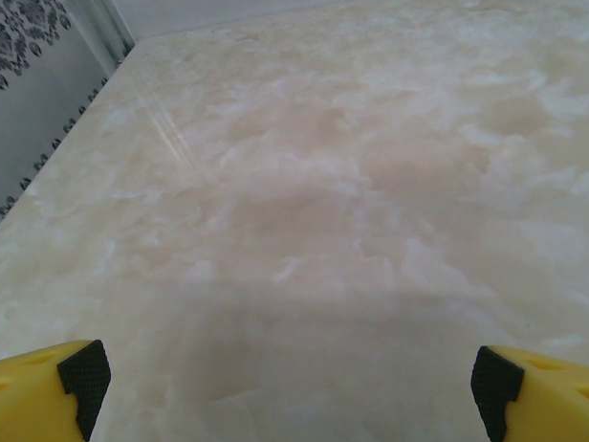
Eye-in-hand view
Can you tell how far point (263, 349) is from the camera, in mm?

168 mm

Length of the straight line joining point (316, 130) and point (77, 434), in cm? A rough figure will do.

22 cm

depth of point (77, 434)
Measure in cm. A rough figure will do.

8 cm

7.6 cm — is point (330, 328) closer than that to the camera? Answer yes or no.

no

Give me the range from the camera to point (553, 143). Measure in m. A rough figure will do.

0.20 m

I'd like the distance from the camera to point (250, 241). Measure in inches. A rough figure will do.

8 in

